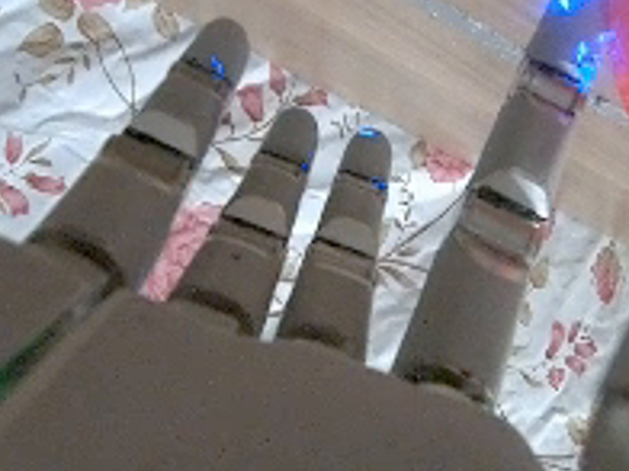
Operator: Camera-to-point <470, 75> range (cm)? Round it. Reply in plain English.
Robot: Its depth is about 32 cm.
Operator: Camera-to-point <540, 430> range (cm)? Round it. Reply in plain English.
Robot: Its depth is about 59 cm.
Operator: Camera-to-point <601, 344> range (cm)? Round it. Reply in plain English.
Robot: Its depth is about 60 cm.
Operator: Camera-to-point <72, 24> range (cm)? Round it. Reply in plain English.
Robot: Its depth is about 47 cm.
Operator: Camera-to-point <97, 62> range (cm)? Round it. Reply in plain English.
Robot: Its depth is about 47 cm.
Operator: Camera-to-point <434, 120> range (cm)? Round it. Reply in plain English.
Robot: Its depth is about 45 cm.
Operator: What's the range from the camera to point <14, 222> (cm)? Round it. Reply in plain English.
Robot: The depth is 47 cm.
